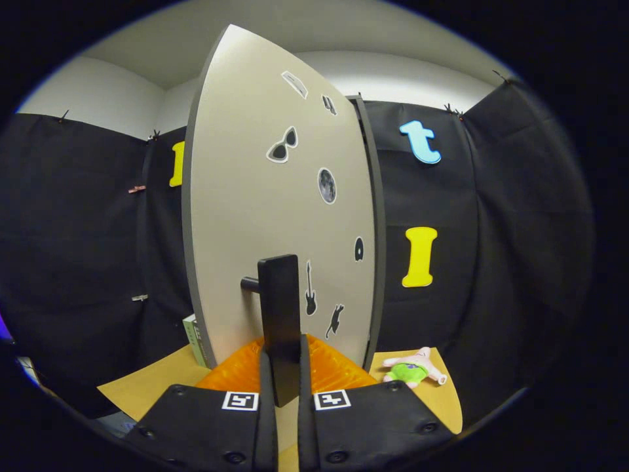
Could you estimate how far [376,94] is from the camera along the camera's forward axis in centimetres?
88.8

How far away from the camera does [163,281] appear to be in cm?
89.1

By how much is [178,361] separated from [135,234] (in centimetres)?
77.9

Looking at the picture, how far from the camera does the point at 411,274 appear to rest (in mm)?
925

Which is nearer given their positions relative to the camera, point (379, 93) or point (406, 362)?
point (406, 362)

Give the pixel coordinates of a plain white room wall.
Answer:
[92, 92]

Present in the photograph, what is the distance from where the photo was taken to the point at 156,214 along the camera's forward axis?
2.879 feet

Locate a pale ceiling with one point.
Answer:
[178,39]

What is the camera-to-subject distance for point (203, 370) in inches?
18.80

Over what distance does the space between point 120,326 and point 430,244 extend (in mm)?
1584

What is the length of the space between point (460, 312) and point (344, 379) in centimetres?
118.9

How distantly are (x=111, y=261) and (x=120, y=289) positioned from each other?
16.8 centimetres

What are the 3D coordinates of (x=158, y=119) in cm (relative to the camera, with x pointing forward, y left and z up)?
(94.3, 99.5, 92.6)

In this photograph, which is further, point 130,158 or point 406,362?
point 130,158

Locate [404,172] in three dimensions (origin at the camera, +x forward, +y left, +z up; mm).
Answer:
(895, -422, 333)

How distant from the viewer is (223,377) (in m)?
0.076

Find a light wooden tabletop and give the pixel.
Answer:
[151,387]

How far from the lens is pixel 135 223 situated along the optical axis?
2.757ft

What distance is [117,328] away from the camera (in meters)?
0.614
